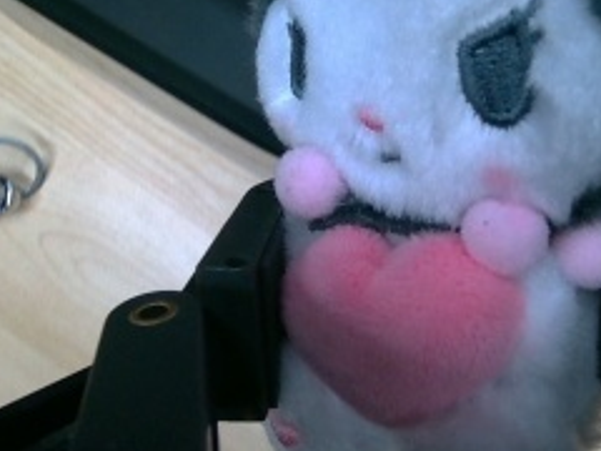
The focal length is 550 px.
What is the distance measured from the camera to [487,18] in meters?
0.059

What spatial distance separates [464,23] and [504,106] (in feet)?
0.035

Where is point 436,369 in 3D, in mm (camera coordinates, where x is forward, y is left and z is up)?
(71, -18, -19)

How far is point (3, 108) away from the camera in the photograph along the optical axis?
276 mm

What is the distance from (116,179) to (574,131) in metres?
0.232

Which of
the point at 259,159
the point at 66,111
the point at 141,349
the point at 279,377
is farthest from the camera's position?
the point at 66,111

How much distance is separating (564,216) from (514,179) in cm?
1.0

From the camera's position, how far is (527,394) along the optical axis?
0.241 feet

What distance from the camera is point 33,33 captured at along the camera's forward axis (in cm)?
27.0

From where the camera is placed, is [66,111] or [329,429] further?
[66,111]

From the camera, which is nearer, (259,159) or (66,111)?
(259,159)

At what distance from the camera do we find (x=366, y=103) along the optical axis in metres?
0.072

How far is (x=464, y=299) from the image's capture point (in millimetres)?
70

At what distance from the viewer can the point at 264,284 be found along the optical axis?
7.9 centimetres

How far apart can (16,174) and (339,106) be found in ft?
0.796

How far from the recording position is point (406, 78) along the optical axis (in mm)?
67

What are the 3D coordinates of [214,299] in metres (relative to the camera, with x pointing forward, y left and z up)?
(0.077, 0.011, -0.010)

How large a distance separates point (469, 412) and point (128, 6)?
241 mm

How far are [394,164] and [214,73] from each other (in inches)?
7.40

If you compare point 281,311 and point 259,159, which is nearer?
point 281,311

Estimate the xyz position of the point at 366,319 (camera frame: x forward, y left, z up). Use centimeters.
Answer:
(7.5, -0.9, -1.3)

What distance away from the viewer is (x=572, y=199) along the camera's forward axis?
2.56 inches

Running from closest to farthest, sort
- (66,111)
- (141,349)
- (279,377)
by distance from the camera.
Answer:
(141,349) < (279,377) < (66,111)
